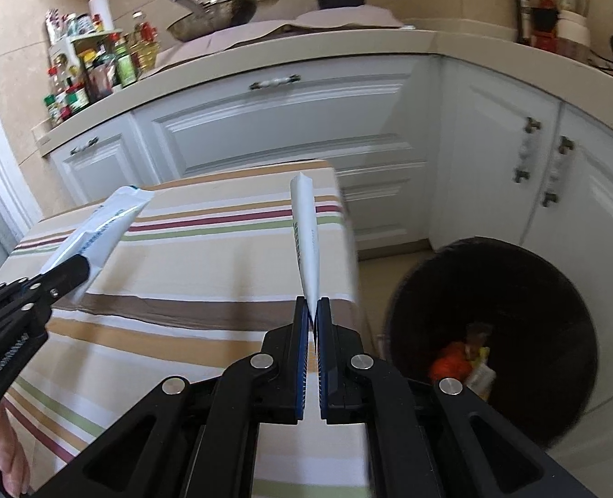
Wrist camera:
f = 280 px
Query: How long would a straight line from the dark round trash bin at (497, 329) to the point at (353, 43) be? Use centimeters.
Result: 63.7 centimeters.
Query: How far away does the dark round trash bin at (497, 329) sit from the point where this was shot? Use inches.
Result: 14.1 inches.
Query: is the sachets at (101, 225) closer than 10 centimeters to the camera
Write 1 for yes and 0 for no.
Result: 0
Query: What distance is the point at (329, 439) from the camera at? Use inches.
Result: 5.6 inches.
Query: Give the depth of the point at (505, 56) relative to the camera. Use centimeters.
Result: 29.5 centimeters.
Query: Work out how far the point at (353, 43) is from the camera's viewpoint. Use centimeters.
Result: 50.7 centimeters.
